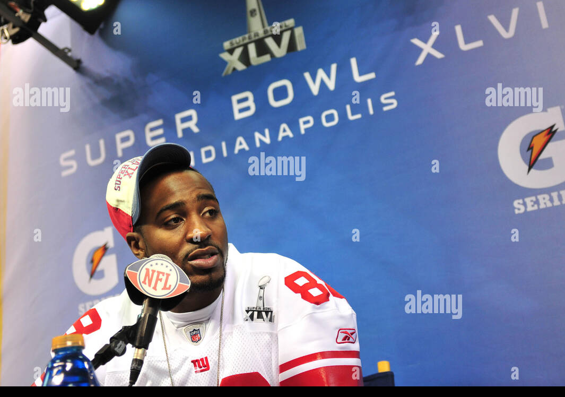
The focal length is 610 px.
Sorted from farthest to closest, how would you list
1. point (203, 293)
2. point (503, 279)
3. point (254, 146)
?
point (254, 146)
point (503, 279)
point (203, 293)

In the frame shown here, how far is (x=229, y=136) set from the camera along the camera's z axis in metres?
2.72

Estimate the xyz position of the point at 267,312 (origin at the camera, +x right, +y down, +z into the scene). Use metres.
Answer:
(-0.04, 0.31, 1.66)

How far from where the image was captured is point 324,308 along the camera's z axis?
1.57 meters

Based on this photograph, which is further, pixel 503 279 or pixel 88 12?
pixel 88 12

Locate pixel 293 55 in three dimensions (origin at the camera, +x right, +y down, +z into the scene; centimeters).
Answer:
(5, -63, 269)

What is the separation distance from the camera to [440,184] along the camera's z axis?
239cm

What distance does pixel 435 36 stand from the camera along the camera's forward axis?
247 centimetres

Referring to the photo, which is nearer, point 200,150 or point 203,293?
point 203,293

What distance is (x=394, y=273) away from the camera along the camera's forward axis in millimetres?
2387

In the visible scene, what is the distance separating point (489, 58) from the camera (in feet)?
7.89

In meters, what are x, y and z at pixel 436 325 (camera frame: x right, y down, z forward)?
(0.58, 0.47, 2.29)

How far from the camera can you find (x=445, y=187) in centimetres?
239

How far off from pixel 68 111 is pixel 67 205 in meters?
0.48

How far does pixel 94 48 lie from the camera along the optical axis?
10.3 ft

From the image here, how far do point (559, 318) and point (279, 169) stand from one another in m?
1.22

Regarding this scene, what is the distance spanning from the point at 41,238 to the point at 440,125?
196cm

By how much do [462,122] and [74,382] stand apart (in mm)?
1838

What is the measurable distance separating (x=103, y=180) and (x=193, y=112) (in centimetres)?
57

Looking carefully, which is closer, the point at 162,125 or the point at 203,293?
the point at 203,293

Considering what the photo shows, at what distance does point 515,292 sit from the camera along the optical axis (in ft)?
7.36

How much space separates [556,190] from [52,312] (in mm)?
2302

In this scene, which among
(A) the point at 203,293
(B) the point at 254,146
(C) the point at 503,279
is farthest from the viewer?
(B) the point at 254,146
